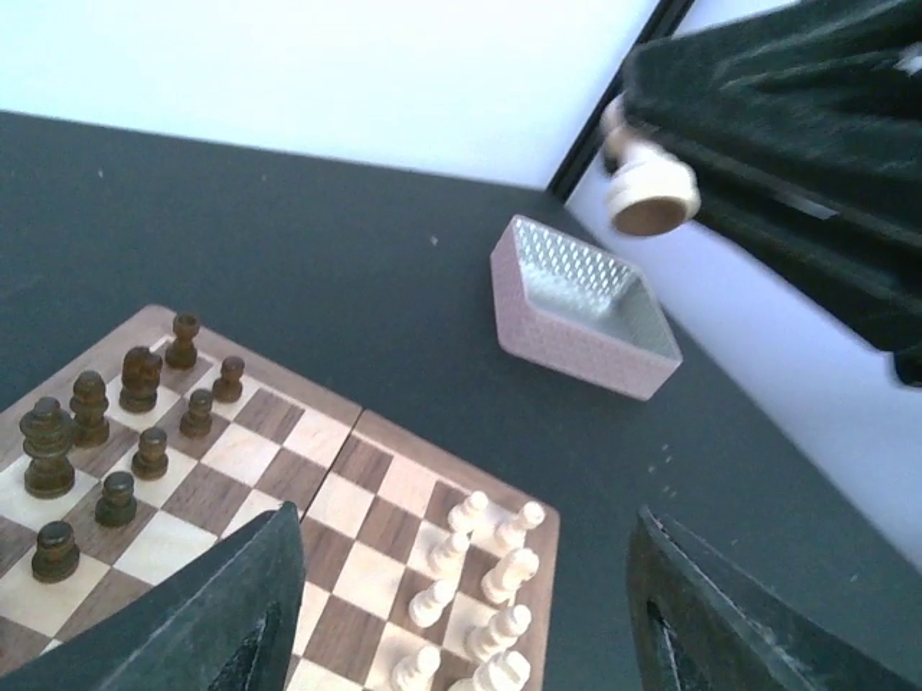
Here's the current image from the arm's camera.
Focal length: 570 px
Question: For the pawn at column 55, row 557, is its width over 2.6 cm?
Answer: No.

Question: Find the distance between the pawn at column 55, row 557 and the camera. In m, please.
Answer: 0.211 m.

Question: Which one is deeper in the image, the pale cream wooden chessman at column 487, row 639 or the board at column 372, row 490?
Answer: The board.

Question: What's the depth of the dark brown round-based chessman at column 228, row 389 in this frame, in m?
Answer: 0.307 m.

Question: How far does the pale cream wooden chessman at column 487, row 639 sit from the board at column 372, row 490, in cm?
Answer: 9.8 cm.

